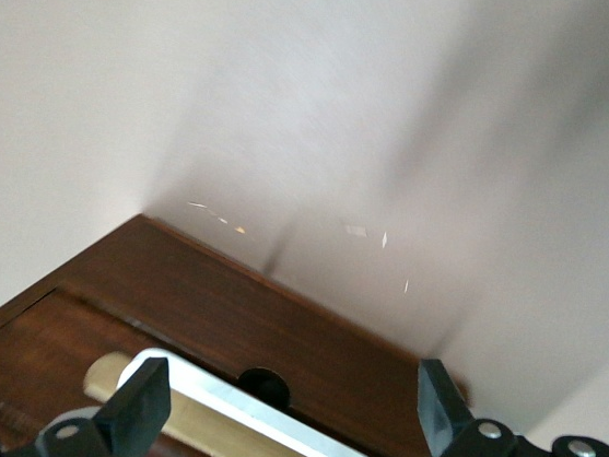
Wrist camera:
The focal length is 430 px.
> How far should the hand move laterally to line up with the handle near column 243, row 418, in cm? Answer in JSON. Use signs: + is right.
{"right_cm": -3.4}
> In the wrist camera image, does the gripper need to move up or down to point straight at the handle near column 243, row 418? Answer in JSON.
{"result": "down"}
